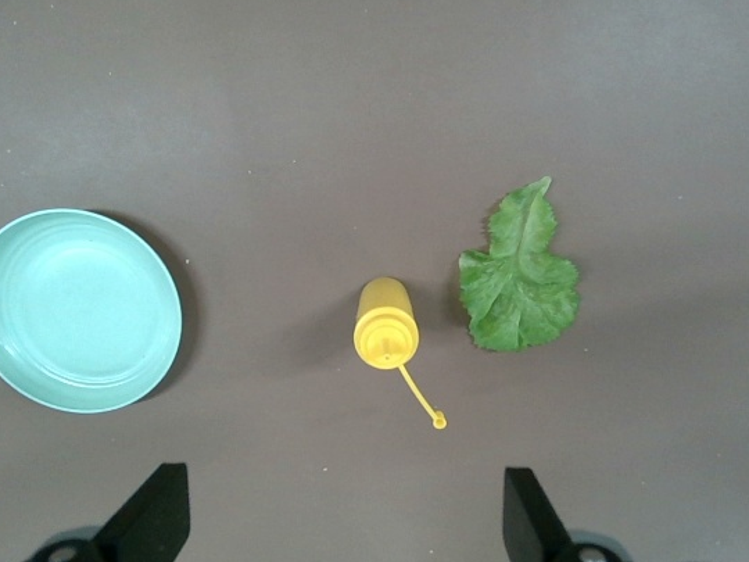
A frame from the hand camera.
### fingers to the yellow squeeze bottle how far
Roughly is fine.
219 mm

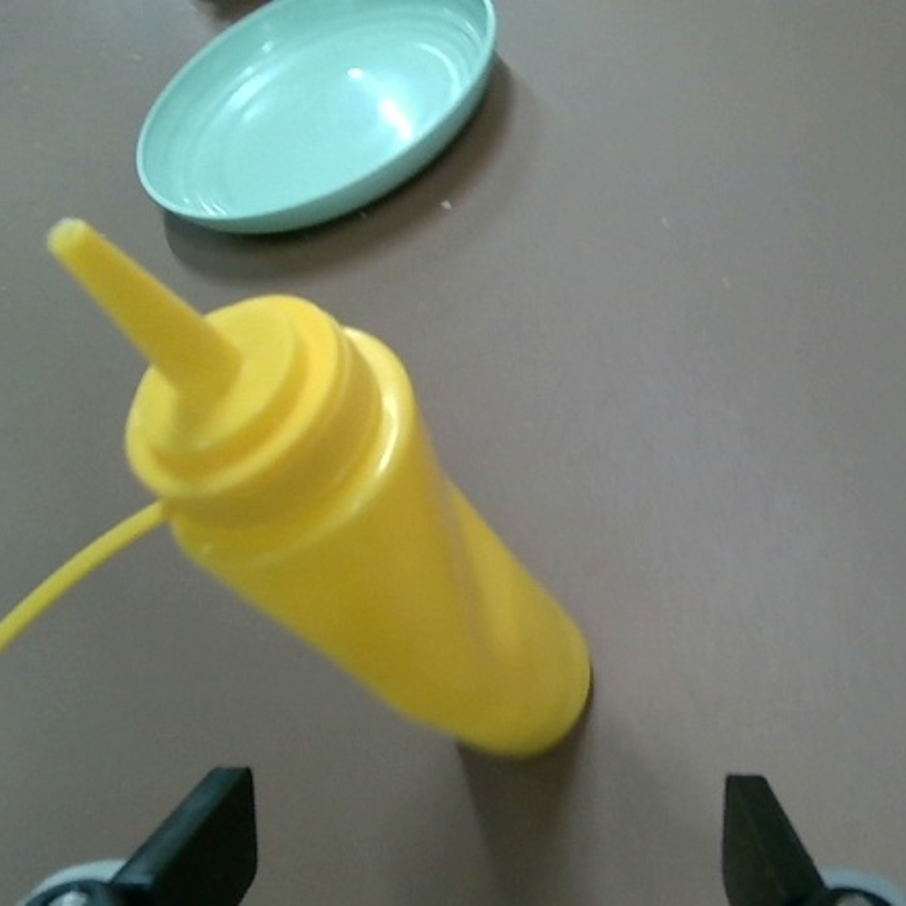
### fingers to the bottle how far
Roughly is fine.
91 mm

